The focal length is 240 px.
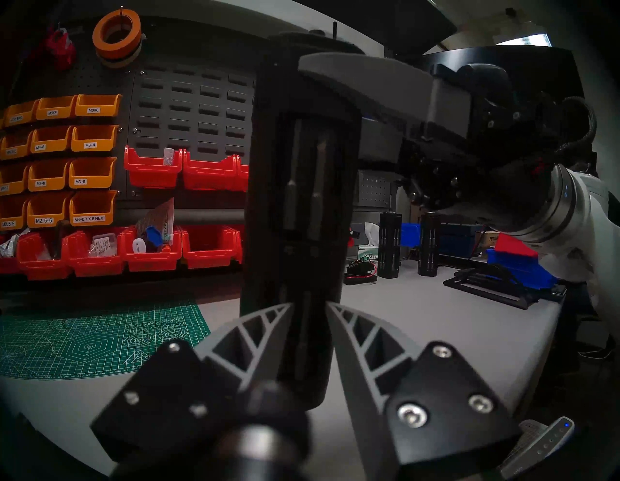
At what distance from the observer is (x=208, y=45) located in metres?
0.548

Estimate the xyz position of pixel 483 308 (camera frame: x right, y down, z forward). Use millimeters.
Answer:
(381, 147, 469)

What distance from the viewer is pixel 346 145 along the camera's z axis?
11.9 centimetres

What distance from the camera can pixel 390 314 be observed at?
462 mm

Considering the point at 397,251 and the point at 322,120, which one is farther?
the point at 397,251

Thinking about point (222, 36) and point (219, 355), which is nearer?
point (219, 355)

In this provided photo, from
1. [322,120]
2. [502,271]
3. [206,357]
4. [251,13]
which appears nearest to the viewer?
[206,357]

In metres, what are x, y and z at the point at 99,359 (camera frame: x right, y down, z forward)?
(-0.282, 0.158, 0.257)

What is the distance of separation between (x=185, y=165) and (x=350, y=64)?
0.423m

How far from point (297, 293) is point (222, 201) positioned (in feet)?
1.905

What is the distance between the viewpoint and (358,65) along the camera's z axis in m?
0.101

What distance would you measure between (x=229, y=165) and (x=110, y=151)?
0.968ft

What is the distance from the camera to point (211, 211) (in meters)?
0.644

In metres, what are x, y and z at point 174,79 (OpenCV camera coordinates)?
(-0.340, -0.410, 0.521)

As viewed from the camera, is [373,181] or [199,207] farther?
[373,181]

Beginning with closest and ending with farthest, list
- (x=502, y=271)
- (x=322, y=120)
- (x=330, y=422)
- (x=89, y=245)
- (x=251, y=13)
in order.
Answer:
(x=322, y=120)
(x=330, y=422)
(x=89, y=245)
(x=502, y=271)
(x=251, y=13)

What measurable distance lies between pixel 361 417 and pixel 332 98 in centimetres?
13.5

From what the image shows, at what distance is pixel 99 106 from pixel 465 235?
1305 mm

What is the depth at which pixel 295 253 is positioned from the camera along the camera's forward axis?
0.122 meters

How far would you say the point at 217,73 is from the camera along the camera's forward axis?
0.574 m

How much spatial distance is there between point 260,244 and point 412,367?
8.7cm

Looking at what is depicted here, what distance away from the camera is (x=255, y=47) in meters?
0.616

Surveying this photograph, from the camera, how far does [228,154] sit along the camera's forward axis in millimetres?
622
